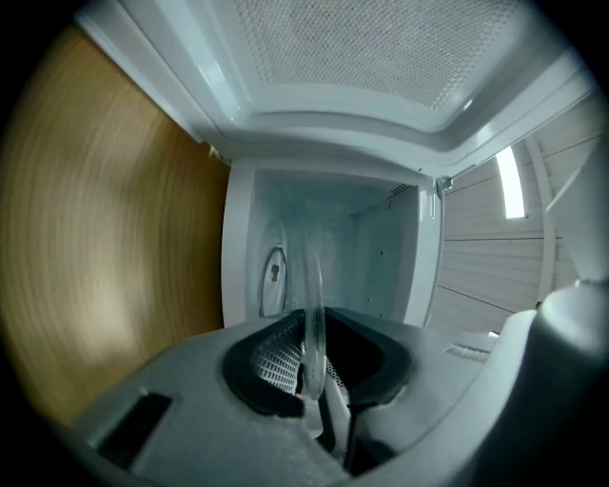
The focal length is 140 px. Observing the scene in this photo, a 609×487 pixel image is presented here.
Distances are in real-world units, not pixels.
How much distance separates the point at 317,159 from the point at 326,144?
0.023 meters

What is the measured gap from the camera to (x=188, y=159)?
0.094 m

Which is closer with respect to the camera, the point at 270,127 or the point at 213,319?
the point at 270,127

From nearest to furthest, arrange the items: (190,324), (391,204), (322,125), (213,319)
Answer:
(322,125) → (190,324) → (213,319) → (391,204)

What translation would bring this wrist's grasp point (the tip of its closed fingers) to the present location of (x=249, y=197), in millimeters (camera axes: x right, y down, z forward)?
(-64, -99, 26)

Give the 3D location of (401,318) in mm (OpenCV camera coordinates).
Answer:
(111, 88, 138)

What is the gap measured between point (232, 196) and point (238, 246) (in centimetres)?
5.3

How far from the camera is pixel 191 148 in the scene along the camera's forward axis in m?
0.094

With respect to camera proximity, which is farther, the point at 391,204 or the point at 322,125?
the point at 391,204

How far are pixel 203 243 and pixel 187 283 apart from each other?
43 millimetres

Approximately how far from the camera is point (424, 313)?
126 millimetres

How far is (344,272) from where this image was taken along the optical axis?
0.368 meters

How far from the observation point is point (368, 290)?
27.0 cm

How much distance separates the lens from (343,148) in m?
0.104

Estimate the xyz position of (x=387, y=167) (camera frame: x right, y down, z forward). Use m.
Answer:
(0.079, -0.072, 0.118)

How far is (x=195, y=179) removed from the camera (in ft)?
0.351

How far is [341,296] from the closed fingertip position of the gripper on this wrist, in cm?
28.8

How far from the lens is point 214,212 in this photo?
0.464 feet

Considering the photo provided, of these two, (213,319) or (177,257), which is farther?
(213,319)

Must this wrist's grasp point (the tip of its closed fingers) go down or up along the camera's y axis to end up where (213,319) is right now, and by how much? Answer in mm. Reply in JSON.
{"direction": "down", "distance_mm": 37}

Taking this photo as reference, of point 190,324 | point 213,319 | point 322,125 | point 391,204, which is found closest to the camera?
point 322,125

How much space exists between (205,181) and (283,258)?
225 mm

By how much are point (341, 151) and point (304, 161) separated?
37 millimetres

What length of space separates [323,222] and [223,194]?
0.257 meters

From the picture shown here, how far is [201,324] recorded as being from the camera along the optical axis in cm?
12.2

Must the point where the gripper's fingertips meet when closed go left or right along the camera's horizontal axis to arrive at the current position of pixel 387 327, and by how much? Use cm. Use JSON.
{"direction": "right", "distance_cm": 3.8}

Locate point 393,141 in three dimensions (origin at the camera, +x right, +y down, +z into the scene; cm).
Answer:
(6.5, -7.5, 8.3)
